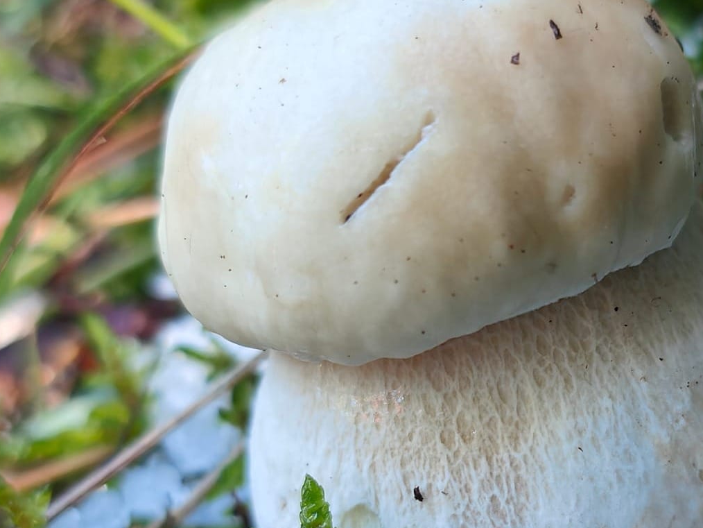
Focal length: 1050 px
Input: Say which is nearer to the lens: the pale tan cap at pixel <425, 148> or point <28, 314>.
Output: The pale tan cap at pixel <425, 148>
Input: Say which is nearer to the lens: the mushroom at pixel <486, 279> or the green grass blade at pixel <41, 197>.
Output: The mushroom
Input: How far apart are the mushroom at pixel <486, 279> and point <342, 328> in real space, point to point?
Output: 13 millimeters
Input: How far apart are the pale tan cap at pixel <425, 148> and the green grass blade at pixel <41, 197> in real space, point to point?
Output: 67 millimeters
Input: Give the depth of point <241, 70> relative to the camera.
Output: 96 millimeters
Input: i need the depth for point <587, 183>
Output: 91 millimeters
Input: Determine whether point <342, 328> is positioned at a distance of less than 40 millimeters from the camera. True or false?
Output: False
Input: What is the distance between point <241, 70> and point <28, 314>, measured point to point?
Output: 121 millimeters
